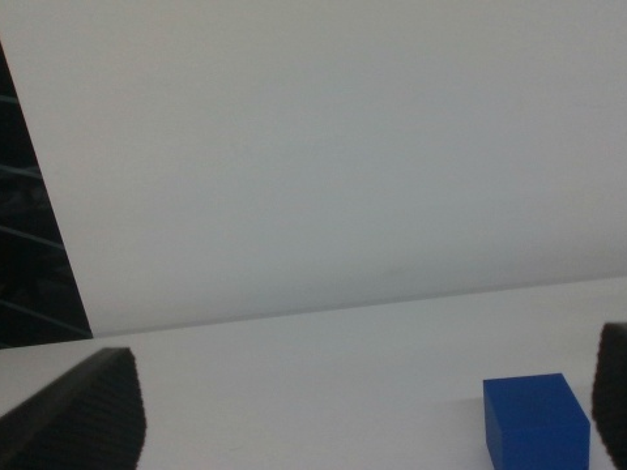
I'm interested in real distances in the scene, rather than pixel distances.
| Euclidean distance the point at column 52, row 33 to the point at column 369, row 35 | 11.5 in. |
| which nearer the point at column 52, row 33 vs the point at column 397, row 392 | The point at column 397, row 392. |
| sensor-to-point at column 567, row 45 distance | 21.8 in. |
| straight-line distance the point at column 254, row 137 to the point at column 452, row 247 | 9.4 in. |
| the point at column 498, row 178 z distance from camera | 23.7 in. |
| the point at column 369, row 35 depth from viewpoint | 21.8 in. |
| camera range to the point at column 254, row 137 | 23.3 in. |
